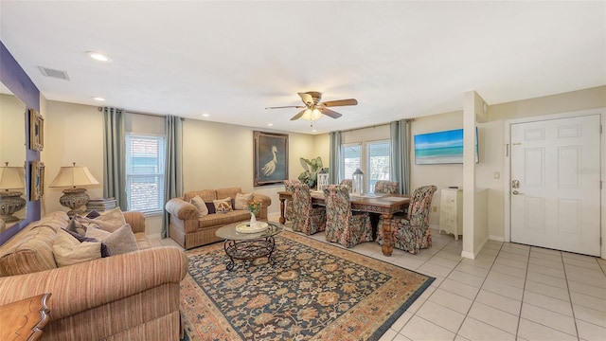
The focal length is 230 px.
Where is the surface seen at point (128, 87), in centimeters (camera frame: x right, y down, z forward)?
(-226, -107, 299)

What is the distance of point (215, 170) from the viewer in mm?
5273

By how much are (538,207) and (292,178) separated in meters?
5.12

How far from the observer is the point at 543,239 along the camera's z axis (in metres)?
3.60

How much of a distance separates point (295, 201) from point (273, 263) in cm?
167

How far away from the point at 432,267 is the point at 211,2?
3.58 meters

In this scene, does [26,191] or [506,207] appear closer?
[26,191]

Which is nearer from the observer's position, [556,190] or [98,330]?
[98,330]

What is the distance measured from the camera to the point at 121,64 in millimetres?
2350

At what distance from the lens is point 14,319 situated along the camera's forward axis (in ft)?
3.01

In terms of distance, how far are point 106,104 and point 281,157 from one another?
3.80 m

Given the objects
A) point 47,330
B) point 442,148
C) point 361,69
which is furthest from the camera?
point 442,148

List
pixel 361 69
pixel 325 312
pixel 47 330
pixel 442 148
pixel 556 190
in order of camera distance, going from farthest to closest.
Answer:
pixel 442 148
pixel 556 190
pixel 361 69
pixel 325 312
pixel 47 330

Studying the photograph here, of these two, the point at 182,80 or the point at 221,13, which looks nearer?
the point at 221,13

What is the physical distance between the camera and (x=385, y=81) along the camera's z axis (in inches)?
113

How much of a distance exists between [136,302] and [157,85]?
99.0 inches

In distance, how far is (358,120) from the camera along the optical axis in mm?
5211

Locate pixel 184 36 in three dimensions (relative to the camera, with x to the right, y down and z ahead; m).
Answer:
(-0.96, -1.08, 1.86)

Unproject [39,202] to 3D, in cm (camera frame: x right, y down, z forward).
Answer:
(-348, 42, 305)

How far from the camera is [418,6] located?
1.53 metres

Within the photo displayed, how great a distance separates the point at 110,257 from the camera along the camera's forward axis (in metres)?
1.57

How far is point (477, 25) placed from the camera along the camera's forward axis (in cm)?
174

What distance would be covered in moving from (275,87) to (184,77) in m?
1.07
